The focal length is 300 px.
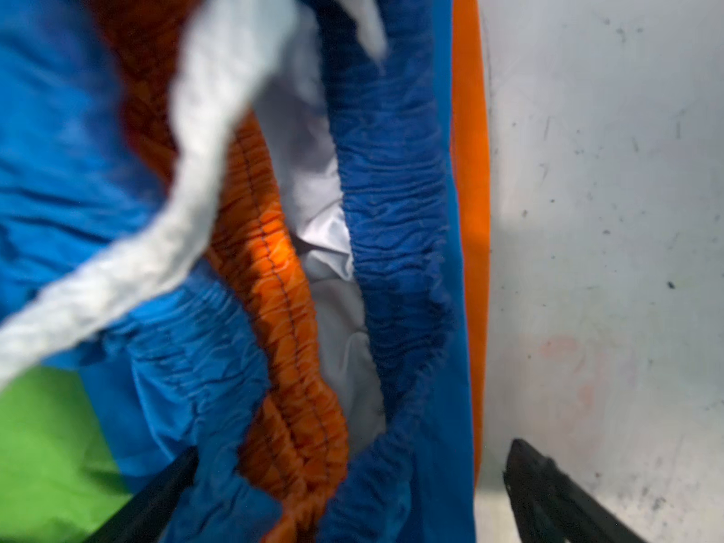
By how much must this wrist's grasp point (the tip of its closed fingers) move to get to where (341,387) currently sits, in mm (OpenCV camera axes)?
(-3, -17, 11)

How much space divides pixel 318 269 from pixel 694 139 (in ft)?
0.434

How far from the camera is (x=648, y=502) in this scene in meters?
0.107

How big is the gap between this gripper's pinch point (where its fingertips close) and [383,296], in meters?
0.048

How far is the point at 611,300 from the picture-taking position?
107 millimetres

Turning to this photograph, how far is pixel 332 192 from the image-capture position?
9.9 centimetres

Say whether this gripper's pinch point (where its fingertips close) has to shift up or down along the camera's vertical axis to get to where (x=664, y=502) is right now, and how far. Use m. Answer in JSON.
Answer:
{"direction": "down", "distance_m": 0.022}

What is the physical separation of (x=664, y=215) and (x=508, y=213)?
0.052 m

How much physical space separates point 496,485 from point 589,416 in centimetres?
3.9

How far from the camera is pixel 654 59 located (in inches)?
4.24

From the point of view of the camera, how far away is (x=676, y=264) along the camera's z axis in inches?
4.23

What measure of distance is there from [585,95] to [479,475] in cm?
12.7

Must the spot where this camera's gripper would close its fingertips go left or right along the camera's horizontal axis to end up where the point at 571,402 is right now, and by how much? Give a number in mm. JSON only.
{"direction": "right", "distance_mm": 76}

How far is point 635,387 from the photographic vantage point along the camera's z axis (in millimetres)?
107

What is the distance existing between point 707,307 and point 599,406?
0.158ft

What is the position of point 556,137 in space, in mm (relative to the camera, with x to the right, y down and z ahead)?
(65, -42, 107)

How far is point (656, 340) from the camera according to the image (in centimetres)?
10.7

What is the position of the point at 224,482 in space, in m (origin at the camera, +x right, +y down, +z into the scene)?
(-0.037, 0.052, 0.078)

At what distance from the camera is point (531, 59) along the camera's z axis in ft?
0.350

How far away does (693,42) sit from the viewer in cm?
10.8

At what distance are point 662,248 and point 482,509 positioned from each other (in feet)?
0.343

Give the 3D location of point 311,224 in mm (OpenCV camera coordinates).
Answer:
(-17, -14, 100)
